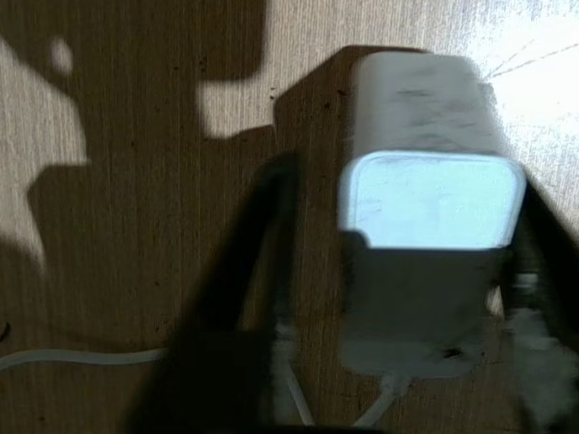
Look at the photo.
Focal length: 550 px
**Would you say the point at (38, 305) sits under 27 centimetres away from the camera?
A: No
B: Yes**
B: Yes

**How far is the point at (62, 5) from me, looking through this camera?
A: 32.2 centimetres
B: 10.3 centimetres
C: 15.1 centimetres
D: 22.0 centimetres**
C: 15.1 centimetres

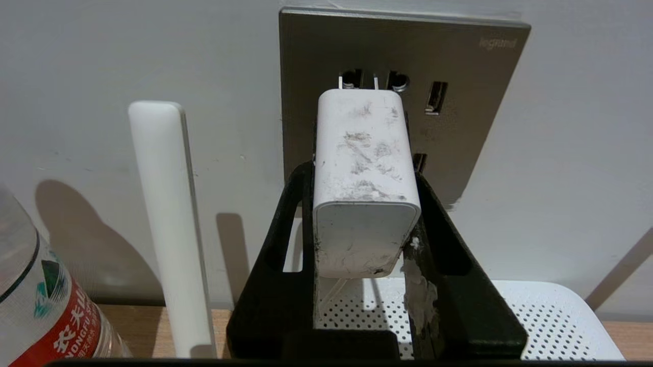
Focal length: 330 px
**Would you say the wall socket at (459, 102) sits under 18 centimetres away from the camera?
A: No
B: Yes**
B: Yes

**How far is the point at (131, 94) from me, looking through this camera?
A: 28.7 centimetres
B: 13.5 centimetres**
B: 13.5 centimetres

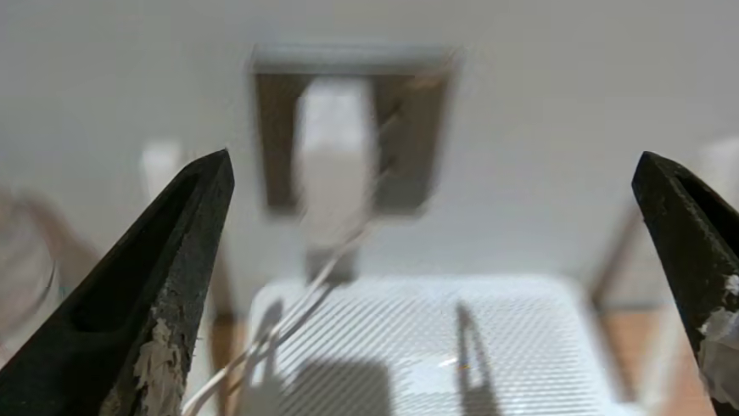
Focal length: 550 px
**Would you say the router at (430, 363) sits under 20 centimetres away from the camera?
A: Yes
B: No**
B: No

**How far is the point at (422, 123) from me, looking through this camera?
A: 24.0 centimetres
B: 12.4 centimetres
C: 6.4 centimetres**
A: 24.0 centimetres

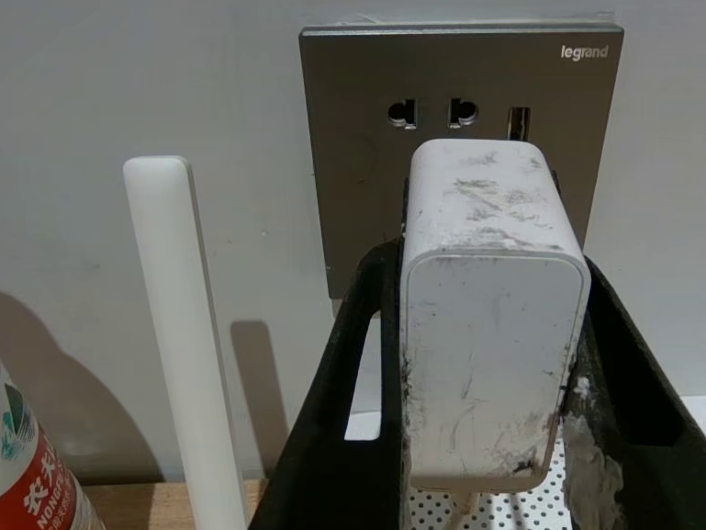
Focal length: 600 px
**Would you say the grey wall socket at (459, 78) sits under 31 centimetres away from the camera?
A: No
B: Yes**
B: Yes

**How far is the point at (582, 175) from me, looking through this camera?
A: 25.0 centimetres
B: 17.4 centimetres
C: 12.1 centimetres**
B: 17.4 centimetres

